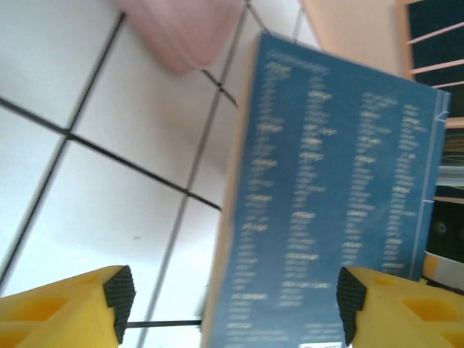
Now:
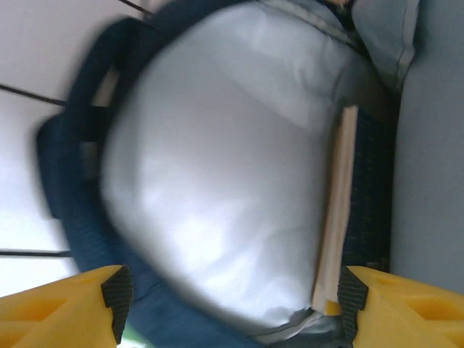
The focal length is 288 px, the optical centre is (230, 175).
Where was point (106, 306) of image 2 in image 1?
on the gripper
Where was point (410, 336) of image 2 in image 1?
on the gripper
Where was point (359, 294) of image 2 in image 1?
on the gripper
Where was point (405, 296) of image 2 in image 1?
on the gripper
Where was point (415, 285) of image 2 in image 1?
on the gripper
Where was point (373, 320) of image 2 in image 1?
on the gripper
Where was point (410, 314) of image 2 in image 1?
on the gripper
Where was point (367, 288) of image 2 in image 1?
on the gripper
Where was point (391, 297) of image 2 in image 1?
on the gripper
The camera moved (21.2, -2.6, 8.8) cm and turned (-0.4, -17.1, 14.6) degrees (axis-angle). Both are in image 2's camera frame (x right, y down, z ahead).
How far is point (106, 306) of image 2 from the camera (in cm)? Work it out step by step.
Match in image 1: it moves with the camera, so can't triangulate
Estimated depth ~ 7.8 cm
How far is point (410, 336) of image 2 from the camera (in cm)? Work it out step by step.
Match in image 1: it moves with the camera, so can't triangulate
Estimated depth ~ 5.9 cm
